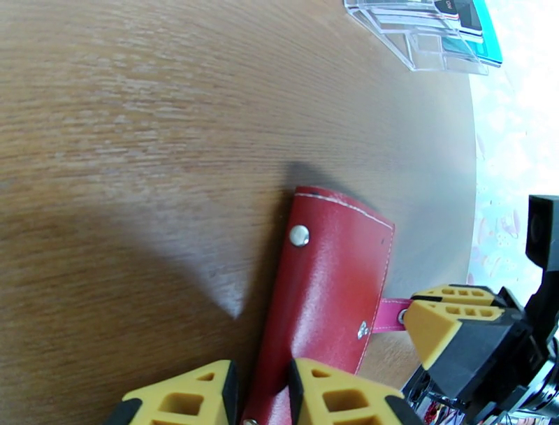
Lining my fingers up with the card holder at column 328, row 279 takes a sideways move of 1.7 centimetres to the right.
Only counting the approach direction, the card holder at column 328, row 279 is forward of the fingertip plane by 1.2 centimetres.
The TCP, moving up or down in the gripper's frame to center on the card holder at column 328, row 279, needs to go 2.7 centimetres up.
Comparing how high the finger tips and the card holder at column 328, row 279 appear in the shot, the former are lower.
